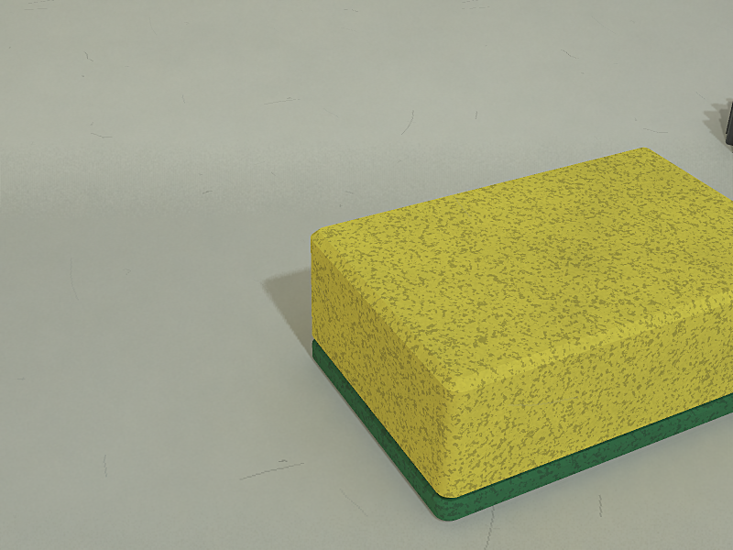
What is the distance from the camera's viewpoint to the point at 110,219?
0.342m

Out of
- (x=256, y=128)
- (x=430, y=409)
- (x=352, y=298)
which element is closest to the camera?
(x=430, y=409)

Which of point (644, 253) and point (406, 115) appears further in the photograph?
point (406, 115)

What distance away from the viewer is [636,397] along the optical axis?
0.245 metres

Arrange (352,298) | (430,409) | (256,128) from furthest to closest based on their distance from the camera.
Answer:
(256,128) → (352,298) → (430,409)

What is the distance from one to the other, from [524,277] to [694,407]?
0.180 feet

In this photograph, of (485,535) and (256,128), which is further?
(256,128)

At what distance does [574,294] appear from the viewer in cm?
24.1

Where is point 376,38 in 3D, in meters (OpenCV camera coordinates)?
(0.004, -0.104, 0.475)

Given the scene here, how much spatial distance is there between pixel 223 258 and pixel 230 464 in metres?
0.089

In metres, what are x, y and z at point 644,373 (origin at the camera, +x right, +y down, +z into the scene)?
(0.062, 0.022, 0.241)

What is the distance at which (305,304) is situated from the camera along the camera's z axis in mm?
305

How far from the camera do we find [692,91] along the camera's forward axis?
0.432 meters

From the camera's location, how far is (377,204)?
352 mm

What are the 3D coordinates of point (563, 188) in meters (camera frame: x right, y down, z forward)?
(0.051, -0.023, 0.282)

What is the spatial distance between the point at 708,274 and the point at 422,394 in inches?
2.94

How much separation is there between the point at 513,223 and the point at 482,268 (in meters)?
0.023

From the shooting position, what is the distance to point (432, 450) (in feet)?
0.752

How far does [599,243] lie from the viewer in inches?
10.23

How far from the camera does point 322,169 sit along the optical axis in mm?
372

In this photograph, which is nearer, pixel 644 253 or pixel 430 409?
pixel 430 409

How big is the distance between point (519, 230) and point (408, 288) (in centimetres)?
3.8

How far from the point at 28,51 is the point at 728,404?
324mm
